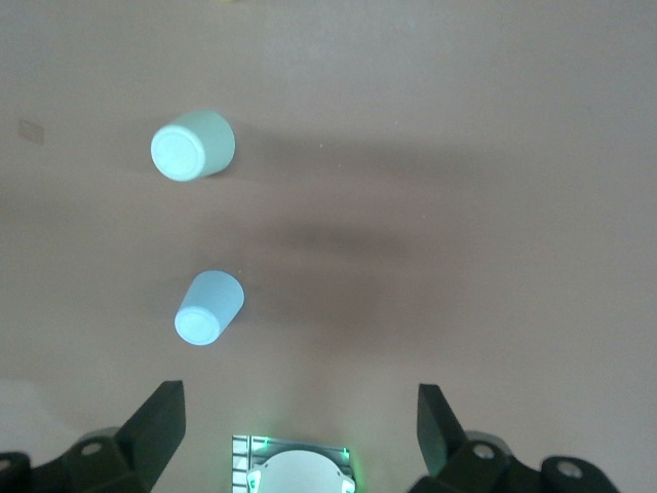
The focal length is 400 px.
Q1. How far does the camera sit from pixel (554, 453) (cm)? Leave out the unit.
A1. 65

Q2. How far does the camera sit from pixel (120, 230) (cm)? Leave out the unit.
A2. 53

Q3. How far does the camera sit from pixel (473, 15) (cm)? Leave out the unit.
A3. 41

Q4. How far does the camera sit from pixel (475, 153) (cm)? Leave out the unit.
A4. 46

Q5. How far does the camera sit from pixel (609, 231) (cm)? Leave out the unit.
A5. 49

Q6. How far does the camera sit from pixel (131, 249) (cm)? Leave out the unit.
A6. 54

